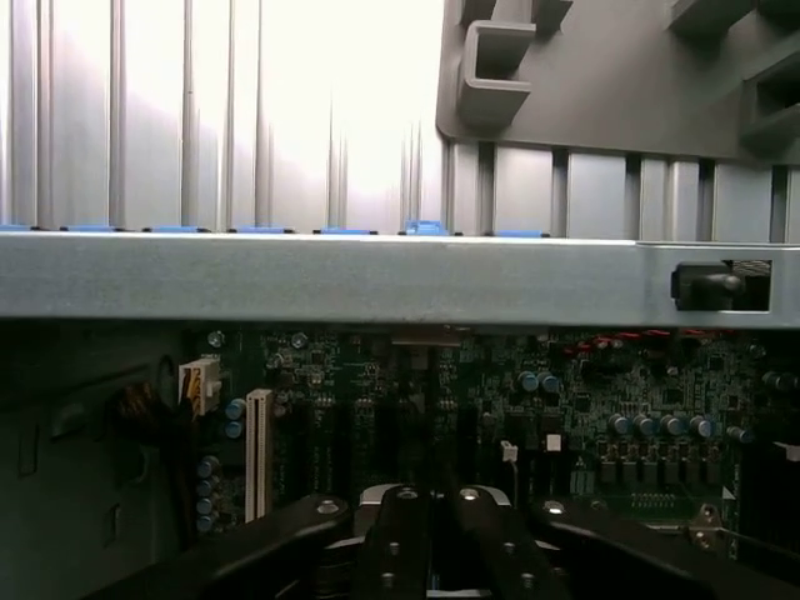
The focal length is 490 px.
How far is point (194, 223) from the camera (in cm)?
26.1
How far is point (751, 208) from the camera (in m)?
0.26
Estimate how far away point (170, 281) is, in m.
0.09
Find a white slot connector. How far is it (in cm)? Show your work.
Position in the image: (198, 375)
Edge pixels: (199, 359), (199, 415)
Size in pixels = 415 - 359 = 56 px
Real size ≈ 2.6 cm
Distance from the camera = focal length · real size / size in pixels = 490 · 2.6 / 56 = 22.8 cm
